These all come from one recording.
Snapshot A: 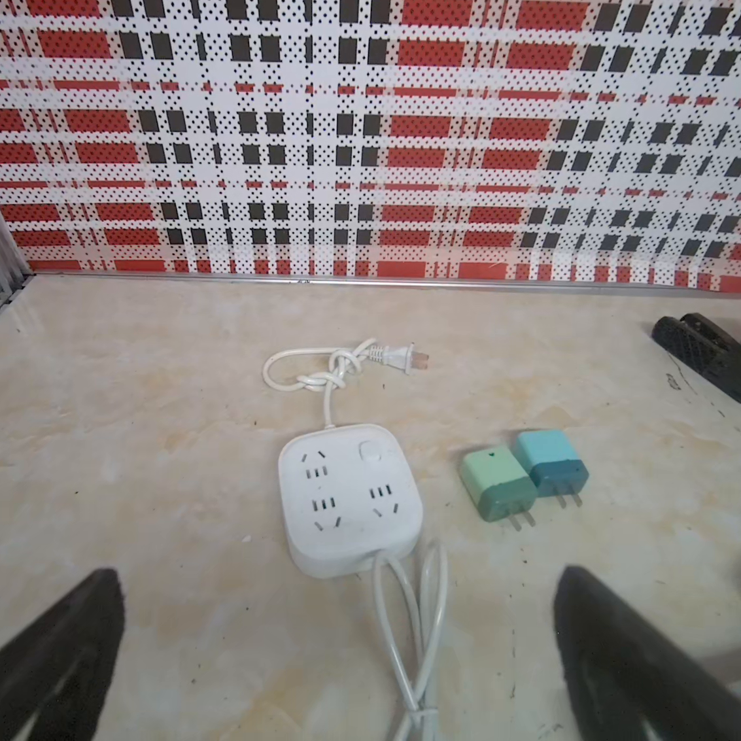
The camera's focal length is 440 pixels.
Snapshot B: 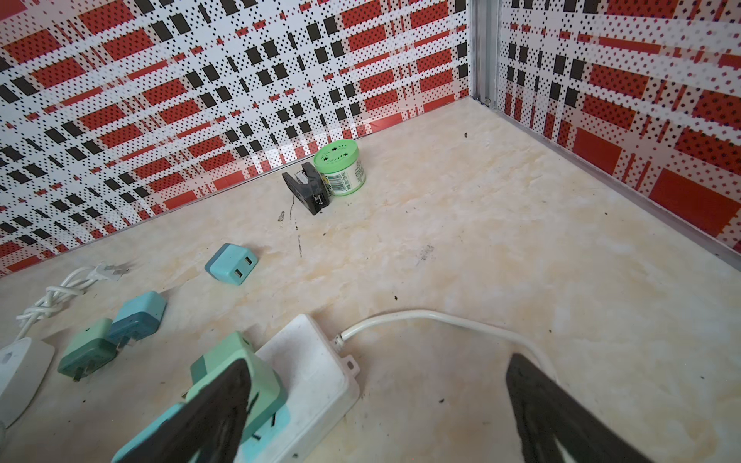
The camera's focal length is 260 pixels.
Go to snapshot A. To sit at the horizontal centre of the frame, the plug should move left.
